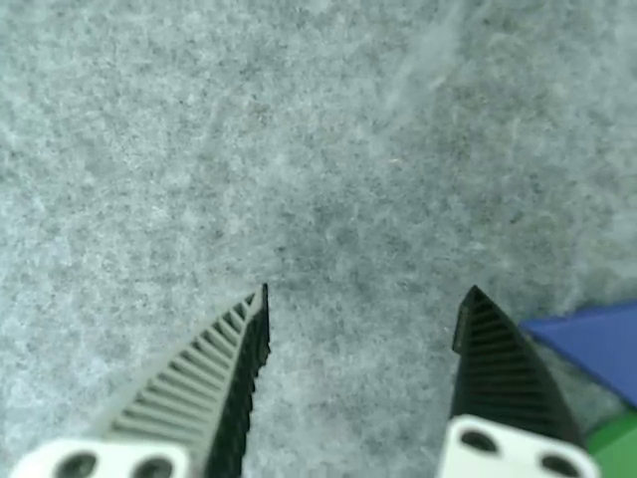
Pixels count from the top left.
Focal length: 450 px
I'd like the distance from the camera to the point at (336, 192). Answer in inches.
Approximately 5.3 inches
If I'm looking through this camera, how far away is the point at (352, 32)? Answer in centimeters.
Approximately 13.0 centimeters
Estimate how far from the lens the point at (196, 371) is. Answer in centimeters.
Approximately 9.1 centimeters
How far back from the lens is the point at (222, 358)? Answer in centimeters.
Approximately 9.5 centimeters
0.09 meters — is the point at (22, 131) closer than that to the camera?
Nope
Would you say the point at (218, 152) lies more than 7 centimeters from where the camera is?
Yep
